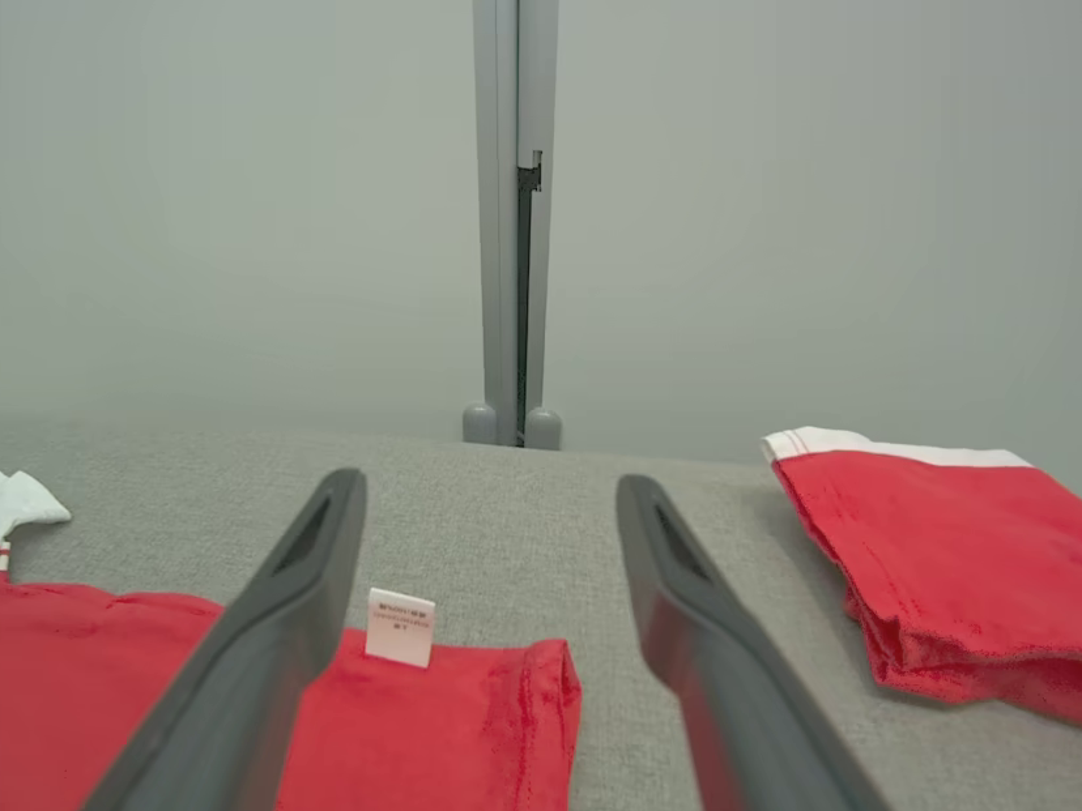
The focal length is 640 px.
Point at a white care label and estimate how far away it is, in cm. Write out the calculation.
Location: (401, 614)
Edge pixels: (368, 620), (431, 635)
Apparent size = sqrt((431 - 368)^2 + (635 - 620)^2) = 65 px
Real size ≈ 2.5 cm
Distance = focal length * real size / apparent size = 640 * 2.5 / 65 = 24.6 cm
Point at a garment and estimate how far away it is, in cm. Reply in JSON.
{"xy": [1017, 604], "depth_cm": 23.3}
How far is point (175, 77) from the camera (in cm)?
59.1
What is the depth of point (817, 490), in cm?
31.0
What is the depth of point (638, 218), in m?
0.587
